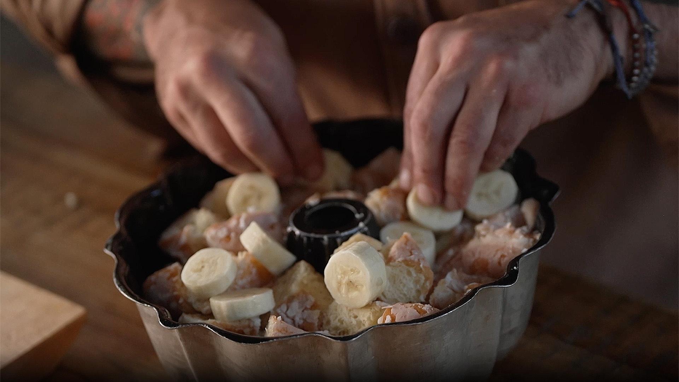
Query: Under 100cm from the camera, the fluted metal pan seen at (325, 354)? Write 1 for yes and 0 for no.
Result: 1
Query: Please tell me whether the spot at (502, 54) or the spot at (571, 209) is farther from the camera. Reply in plain English.
Result: The spot at (571, 209) is deeper.
Query: Check if the spot at (295, 243) is closer to camera than the spot at (70, 273). Write 1 for yes and 0 for no.
Result: 1
Query: I'd like to know the distance between the fluted metal pan seen at (325, 354) and the banana slice seen at (242, 304). Reply in plain English.
Result: That's roughly 6.4cm.
Query: Compute the depth of the banana slice seen at (242, 304) in camera coordinates. Reply in plain English.
Result: Its depth is about 54.2cm.
